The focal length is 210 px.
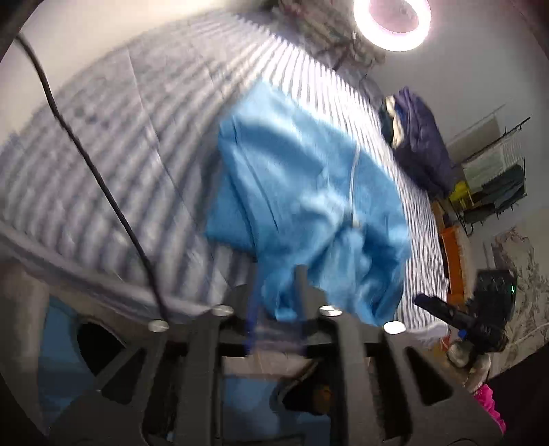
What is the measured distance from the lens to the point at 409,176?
0.581 m

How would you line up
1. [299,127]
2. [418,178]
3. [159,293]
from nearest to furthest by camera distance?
[159,293], [299,127], [418,178]

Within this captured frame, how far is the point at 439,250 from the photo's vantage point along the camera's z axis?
54.9 centimetres

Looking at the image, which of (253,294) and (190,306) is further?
(190,306)

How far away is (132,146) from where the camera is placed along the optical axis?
0.173m

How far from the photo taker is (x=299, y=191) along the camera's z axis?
22.0cm

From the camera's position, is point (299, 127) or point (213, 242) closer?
point (213, 242)

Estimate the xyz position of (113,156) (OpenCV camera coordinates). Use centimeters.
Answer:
(-15.5, -6.1, 15.7)

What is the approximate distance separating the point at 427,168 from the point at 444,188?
12.2 cm

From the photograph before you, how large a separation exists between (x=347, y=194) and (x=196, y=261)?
0.208m

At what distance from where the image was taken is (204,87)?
26.1 cm

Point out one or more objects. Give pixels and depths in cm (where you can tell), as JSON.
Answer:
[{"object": "striped bed", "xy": [120, 136], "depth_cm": 16.7}, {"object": "black cable", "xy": [86, 154]}, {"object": "rack", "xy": [494, 178]}, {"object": "dark purple jacket", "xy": [422, 136], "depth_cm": 49.4}, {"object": "light blue garment", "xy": [309, 178], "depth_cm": 23.7}, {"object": "ring light", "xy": [391, 21]}]

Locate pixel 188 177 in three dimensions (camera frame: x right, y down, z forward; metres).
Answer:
(-0.083, -0.040, 0.194)

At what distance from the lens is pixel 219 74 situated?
29.2 cm

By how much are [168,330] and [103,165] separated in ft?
0.566

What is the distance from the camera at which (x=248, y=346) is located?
2.52 inches

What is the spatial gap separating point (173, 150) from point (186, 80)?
0.144 metres

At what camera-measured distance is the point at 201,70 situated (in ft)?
0.900
